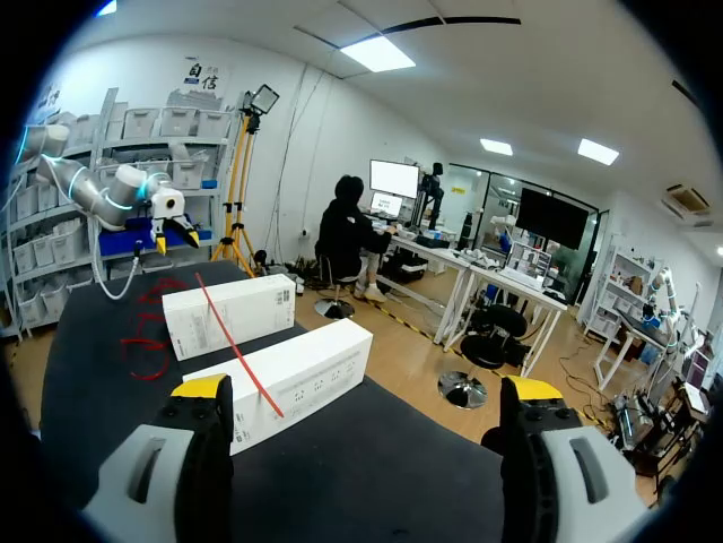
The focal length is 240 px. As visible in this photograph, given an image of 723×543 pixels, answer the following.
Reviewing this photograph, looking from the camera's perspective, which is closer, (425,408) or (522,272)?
(425,408)

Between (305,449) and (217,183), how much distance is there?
7.680 feet

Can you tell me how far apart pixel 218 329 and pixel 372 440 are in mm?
328

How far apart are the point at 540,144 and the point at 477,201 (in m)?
2.603

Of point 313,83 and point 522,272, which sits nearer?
point 522,272

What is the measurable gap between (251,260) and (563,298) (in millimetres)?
2990

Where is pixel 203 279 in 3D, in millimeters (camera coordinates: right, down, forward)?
(-512, 10, 619)

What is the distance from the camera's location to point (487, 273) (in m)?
1.559

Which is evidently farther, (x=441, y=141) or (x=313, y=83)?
(x=441, y=141)

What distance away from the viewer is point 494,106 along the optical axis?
7.033ft

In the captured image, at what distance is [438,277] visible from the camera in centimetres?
385.4

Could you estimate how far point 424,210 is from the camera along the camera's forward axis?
3.140m

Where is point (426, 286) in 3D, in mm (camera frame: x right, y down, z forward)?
(847, 142, 3357)

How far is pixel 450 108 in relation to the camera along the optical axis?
268.6 cm

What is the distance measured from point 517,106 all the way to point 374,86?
1943 mm

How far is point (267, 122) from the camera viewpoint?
6.626ft

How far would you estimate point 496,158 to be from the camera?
4299 millimetres

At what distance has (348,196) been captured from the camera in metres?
1.669

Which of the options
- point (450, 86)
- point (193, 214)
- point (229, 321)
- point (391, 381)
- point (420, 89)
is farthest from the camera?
point (420, 89)

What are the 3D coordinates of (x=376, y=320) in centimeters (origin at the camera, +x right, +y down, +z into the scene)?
(8.4, 40.0, 215.8)

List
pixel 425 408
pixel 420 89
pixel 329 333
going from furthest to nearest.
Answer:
pixel 420 89, pixel 425 408, pixel 329 333

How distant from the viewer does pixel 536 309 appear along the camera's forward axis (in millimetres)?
2780

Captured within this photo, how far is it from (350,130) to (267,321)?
328.7 centimetres
